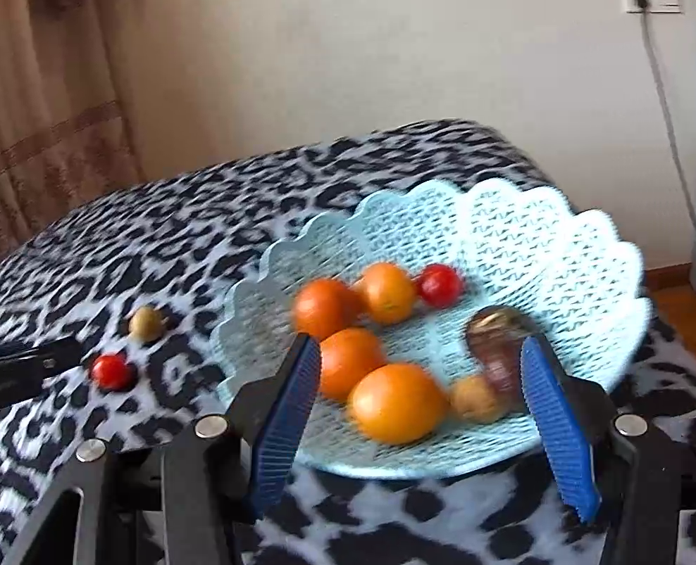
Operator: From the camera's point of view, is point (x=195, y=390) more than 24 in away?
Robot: no
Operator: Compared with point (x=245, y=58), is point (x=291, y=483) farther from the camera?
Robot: no
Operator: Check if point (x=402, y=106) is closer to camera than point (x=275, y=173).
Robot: no
